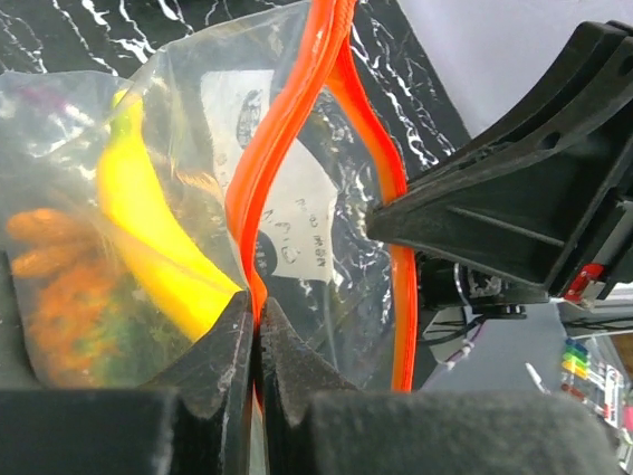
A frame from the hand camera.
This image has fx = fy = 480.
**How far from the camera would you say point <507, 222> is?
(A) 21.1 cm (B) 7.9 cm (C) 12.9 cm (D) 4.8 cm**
(A)

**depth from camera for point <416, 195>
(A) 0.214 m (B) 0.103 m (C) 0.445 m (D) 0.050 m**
(A)

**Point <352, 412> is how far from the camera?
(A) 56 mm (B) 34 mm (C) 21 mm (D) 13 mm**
(B)

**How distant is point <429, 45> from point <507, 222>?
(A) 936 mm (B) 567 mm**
(B)

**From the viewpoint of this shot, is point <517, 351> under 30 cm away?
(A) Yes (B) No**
(B)

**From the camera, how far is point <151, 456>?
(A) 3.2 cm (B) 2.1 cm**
(A)

